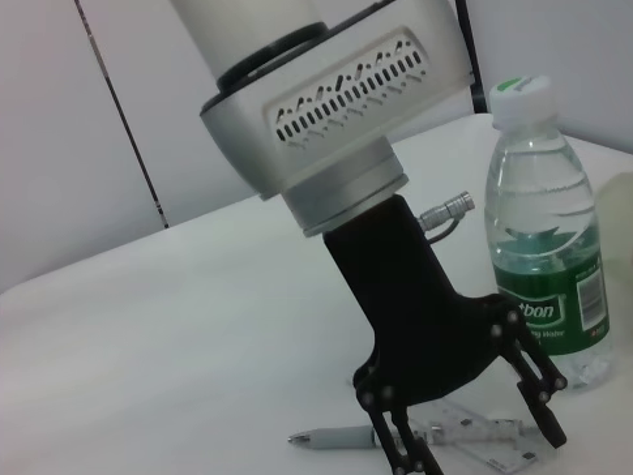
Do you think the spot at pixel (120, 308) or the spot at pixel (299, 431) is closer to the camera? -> the spot at pixel (299, 431)
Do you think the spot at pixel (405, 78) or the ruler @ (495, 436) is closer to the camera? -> the spot at pixel (405, 78)
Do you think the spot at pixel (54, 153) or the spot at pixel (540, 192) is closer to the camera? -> the spot at pixel (540, 192)
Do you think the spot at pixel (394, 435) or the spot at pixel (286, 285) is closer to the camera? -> the spot at pixel (394, 435)
